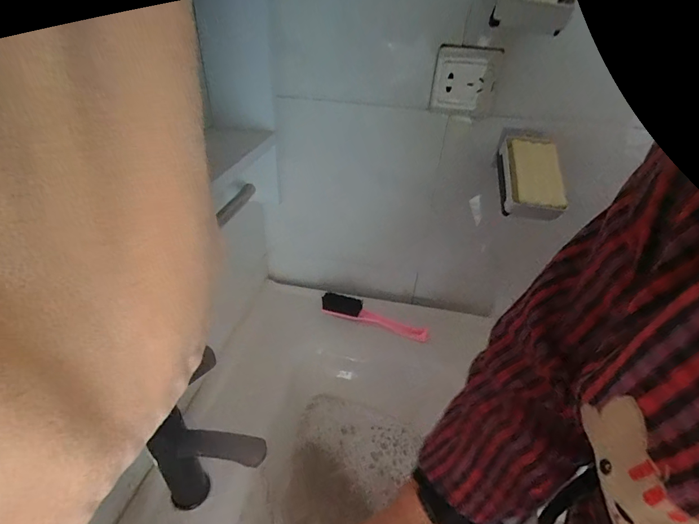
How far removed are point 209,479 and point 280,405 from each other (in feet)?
0.586

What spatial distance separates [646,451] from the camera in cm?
19.5

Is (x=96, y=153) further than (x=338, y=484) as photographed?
No

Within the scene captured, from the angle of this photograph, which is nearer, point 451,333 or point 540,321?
point 540,321

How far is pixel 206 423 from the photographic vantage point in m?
0.555

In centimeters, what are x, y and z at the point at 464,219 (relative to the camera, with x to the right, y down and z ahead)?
(20.6, -7.6, 65.8)

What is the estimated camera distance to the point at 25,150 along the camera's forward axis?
141 millimetres

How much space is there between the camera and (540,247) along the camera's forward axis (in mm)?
679

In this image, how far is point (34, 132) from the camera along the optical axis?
14.4cm

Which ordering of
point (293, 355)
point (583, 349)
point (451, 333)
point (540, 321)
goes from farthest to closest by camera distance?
1. point (451, 333)
2. point (293, 355)
3. point (540, 321)
4. point (583, 349)

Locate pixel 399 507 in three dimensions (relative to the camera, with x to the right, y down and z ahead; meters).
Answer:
(0.052, 0.255, 0.383)

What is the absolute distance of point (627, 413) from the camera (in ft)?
0.673

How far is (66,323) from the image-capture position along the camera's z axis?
165mm

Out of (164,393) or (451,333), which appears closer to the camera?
(164,393)

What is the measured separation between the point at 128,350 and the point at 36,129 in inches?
4.41

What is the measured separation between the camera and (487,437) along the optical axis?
351mm

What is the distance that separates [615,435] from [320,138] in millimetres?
491

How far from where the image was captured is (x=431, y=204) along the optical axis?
63.3 centimetres

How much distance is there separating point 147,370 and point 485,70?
0.536 m

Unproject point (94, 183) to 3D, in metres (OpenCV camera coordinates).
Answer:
(-0.117, -0.036, 0.169)

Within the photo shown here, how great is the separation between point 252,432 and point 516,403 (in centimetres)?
41.6

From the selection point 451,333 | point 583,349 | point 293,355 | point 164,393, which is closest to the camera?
point 164,393

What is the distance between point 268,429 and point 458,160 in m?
0.530
